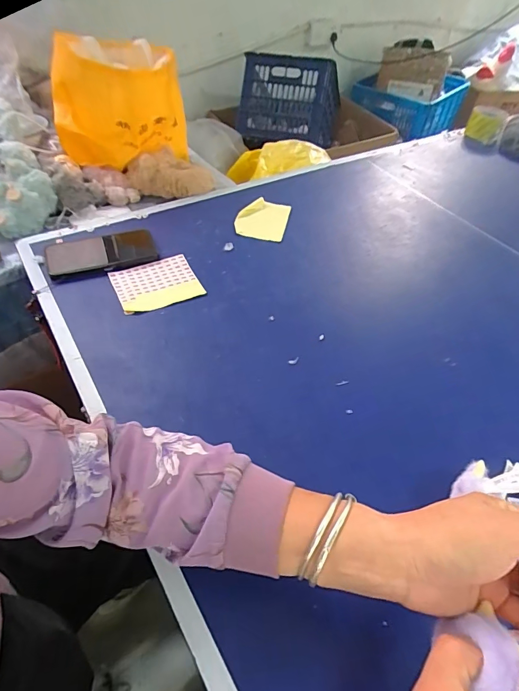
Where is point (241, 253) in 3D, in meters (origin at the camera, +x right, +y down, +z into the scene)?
(-0.030, -0.153, 0.660)

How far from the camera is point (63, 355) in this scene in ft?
1.609

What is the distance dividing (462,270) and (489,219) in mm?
303

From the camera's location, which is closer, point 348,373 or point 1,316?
point 348,373

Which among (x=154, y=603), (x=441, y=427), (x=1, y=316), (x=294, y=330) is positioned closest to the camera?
(x=441, y=427)

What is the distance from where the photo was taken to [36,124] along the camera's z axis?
74.8 cm

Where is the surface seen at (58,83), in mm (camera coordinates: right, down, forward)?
(-344, -448, 677)

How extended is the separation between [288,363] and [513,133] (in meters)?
0.961

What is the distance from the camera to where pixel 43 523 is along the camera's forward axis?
28.0cm

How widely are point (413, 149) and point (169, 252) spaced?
0.704 metres

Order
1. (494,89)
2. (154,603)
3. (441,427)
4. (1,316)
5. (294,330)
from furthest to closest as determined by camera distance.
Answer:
(494,89)
(154,603)
(1,316)
(294,330)
(441,427)

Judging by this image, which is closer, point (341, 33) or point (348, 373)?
point (348, 373)

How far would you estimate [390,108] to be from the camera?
1.829 m

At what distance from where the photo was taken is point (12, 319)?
68.2 cm

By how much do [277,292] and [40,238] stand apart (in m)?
0.383

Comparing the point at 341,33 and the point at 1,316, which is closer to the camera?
the point at 1,316

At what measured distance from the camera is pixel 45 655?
37.2 cm

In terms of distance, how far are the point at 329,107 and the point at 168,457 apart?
164.3 centimetres

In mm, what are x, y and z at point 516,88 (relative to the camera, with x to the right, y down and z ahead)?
(1402, -1404, 2163)

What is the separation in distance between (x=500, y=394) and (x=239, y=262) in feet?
1.386

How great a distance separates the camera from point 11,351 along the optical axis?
71.7 cm

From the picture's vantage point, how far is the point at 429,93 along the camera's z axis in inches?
72.47

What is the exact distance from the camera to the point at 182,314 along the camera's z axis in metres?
0.559
